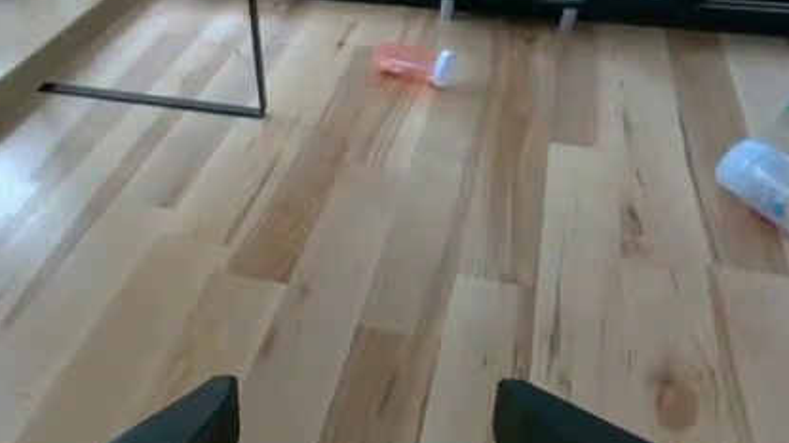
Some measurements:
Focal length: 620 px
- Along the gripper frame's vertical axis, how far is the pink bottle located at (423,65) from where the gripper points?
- 0.065 m up
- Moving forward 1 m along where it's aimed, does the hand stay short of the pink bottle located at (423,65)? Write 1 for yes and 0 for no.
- 0
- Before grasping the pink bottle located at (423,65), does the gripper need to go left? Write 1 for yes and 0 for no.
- 0
